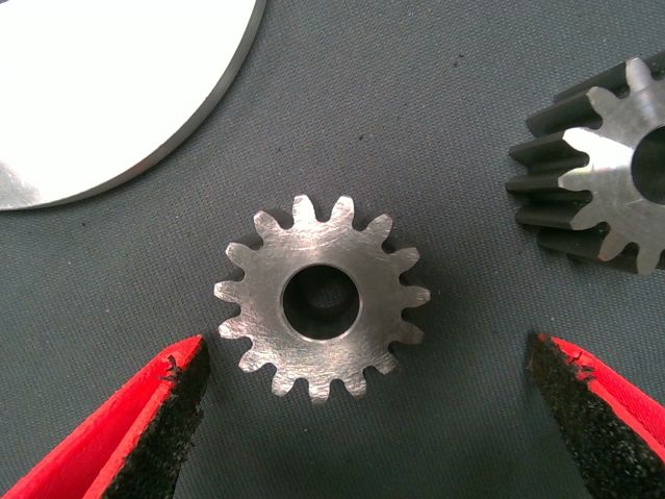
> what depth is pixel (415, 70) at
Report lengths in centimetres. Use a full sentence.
From the look of it, pixel (415, 70) is 9 centimetres from the camera.
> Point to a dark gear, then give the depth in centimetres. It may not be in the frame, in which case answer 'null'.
(320, 298), 10 centimetres
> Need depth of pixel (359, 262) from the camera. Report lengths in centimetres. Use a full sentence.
Pixel (359, 262) is at a depth of 8 centimetres.
